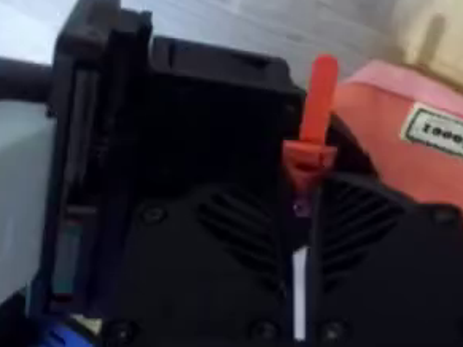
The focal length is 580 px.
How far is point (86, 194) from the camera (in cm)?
18.3
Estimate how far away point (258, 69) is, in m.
0.203
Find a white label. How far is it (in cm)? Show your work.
Pixel: (444, 131)
Edge pixels: (441, 152), (454, 114)
Size in the image = √((454 − 441)² + (152 − 114)²) = 40 px
Actual size ≈ 1.8 cm
Depth = focal length × actual size / size in the image = 580 × 1.8 / 40 = 26.1 cm
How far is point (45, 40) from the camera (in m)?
0.386
